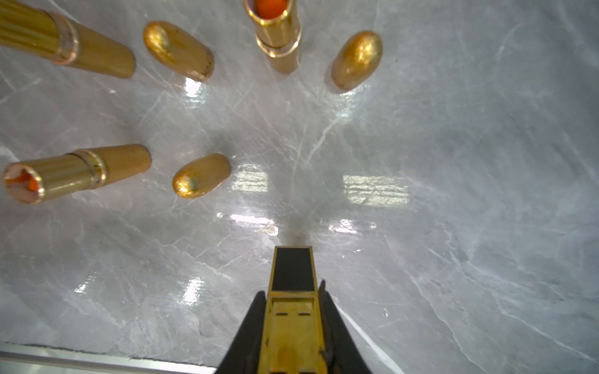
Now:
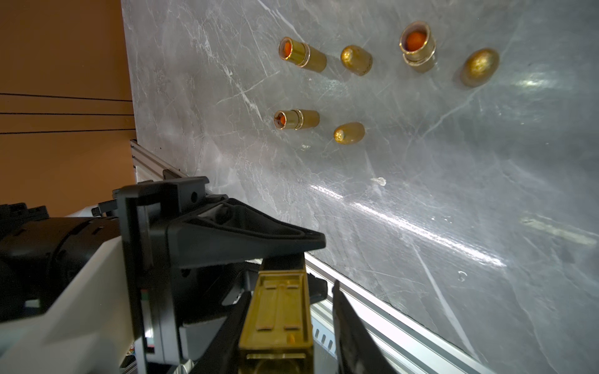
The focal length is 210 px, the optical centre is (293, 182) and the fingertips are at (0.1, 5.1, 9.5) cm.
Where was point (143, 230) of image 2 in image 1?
out of view
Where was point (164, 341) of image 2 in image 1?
out of view
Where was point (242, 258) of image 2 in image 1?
out of view
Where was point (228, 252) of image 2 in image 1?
out of view
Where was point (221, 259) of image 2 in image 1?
out of view
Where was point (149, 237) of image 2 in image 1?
out of view
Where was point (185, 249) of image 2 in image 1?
out of view
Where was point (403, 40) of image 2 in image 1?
[250, 4]
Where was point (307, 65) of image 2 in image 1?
[87, 63]
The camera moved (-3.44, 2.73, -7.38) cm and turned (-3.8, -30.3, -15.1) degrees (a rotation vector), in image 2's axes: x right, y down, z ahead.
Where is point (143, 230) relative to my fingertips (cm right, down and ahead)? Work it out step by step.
In image 1: out of view, so can't triangulate
Depth ≈ 10.8 cm
Right of the camera ≈ -7.7 cm
Down from the camera ≈ 2.3 cm
Offset = (right, down, depth) − fingertips = (-7.7, 2.3, 10.8) − (0.1, 5.1, 9.5) = (-7.8, -2.8, 1.3) cm
Between the fingers? no
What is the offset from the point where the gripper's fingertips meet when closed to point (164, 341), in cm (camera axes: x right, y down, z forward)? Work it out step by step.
In image 1: out of view, so can't triangulate
Depth ≈ 10.7 cm
Right of the camera ≈ -6.5 cm
Down from the camera ≈ 7.6 cm
Offset = (right, down, depth) − fingertips = (-6.5, 7.6, 10.7) − (0.1, 5.1, 9.5) = (-6.6, 2.5, 1.2) cm
Between the fingers? no
